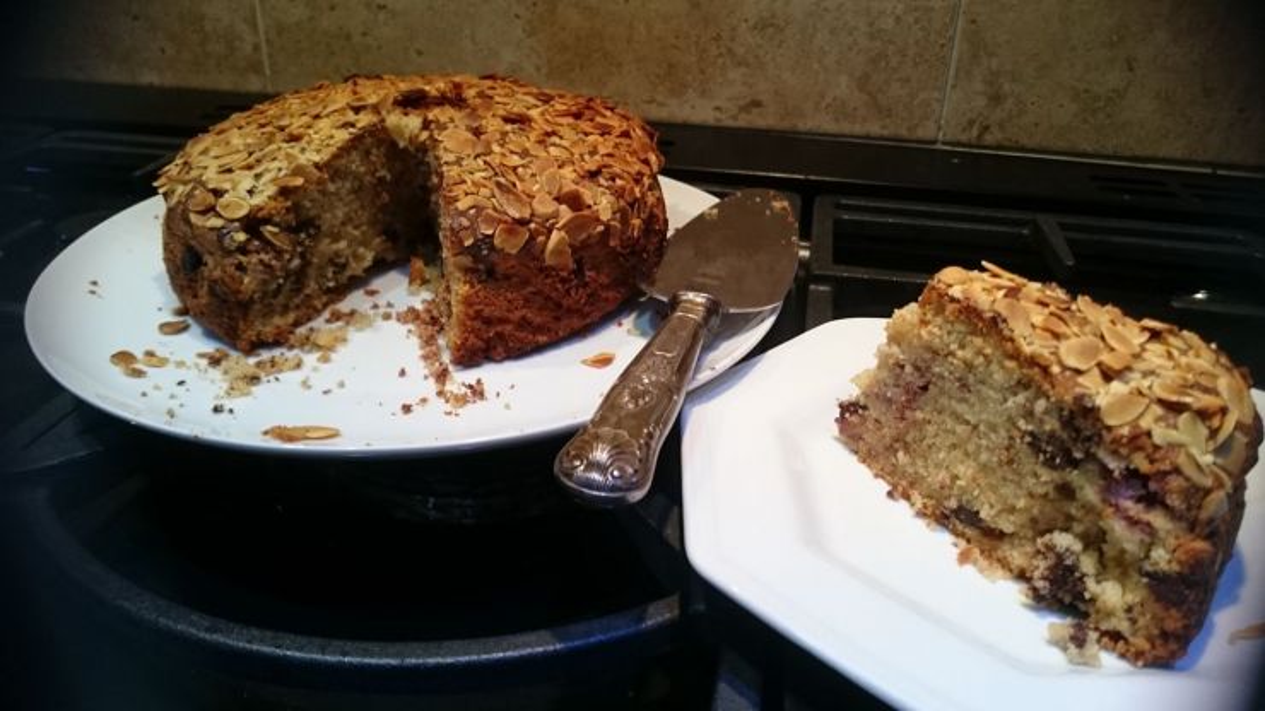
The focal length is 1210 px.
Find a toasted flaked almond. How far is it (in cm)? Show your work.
Location: (301, 433)
Endpoints: (264, 433), (341, 433)
Size in pixels = 341 − 264 = 77 px
Real size ≈ 2.6 cm
Depth = focal length × real size / size in pixels = 1210 × 2.6 / 77 = 40.9 cm
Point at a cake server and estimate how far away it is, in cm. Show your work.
Location: (664, 368)
Endpoints: (582, 498), (773, 193)
Size in pixels = √((773 − 582)² + (498 − 193)²) = 360 px
Real size ≈ 13.4 cm
Depth = focal length × real size / size in pixels = 1210 × 13.4 / 360 = 45.0 cm
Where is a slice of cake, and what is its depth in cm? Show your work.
Location: (1065, 452)
Endpoints: (891, 322), (1223, 564)
Size in pixels = √((1223 − 891)² + (564 − 322)²) = 411 px
Real size ≈ 12.7 cm
Depth = focal length × real size / size in pixels = 1210 × 12.7 / 411 = 37.4 cm
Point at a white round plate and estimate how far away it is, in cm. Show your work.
Location: (339, 388)
Endpoints: (26, 332), (734, 363)
Size in pixels = √((734 − 26)² + (363 − 332)²) = 709 px
Real size ≈ 26.3 cm
Depth = focal length × real size / size in pixels = 1210 × 26.3 / 709 = 44.9 cm
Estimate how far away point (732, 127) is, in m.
0.638
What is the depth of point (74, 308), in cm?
47.1
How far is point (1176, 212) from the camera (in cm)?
55.7
